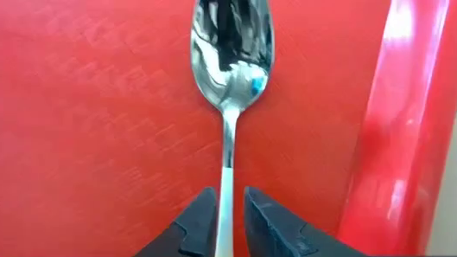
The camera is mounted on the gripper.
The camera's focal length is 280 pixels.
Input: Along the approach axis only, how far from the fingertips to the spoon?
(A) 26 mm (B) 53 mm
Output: A
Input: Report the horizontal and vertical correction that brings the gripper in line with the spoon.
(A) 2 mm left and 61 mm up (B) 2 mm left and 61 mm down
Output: A
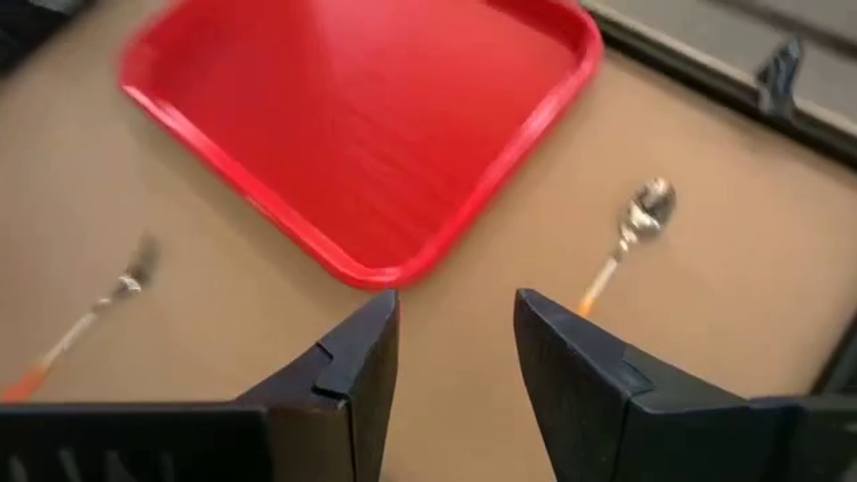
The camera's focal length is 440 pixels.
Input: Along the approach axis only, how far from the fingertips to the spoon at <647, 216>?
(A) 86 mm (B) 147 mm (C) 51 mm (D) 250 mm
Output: D
